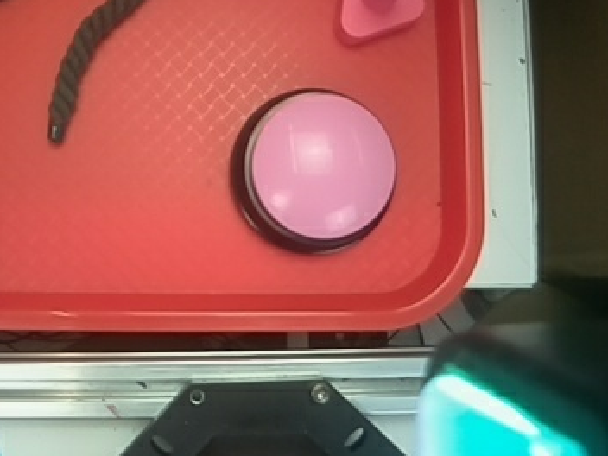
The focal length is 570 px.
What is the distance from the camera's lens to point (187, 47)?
29.9 cm

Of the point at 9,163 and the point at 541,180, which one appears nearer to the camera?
the point at 9,163

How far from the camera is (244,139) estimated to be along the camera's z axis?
28.6 cm

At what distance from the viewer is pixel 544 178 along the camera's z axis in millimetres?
366

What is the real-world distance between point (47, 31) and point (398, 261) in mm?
225

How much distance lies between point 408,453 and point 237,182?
0.544 ft

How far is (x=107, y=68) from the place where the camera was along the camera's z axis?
291mm

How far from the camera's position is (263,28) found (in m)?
0.307

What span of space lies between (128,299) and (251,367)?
0.234 ft

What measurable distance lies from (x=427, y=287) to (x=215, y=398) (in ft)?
0.408

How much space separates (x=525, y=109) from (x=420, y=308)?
0.131 meters

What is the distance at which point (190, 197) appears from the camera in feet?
0.970

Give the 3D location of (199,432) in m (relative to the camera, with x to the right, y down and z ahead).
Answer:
(-0.049, 0.098, 0.267)

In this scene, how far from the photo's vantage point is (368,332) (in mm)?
309

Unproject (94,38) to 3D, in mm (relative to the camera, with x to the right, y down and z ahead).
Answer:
(-107, -98, 281)

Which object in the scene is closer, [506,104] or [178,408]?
[178,408]

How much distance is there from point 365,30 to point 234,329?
17.0 centimetres

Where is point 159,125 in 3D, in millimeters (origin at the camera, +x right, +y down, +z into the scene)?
(-75, -54, 294)

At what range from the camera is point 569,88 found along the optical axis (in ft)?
1.151

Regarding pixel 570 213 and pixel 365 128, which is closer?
pixel 365 128

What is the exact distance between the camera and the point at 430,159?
0.321 meters
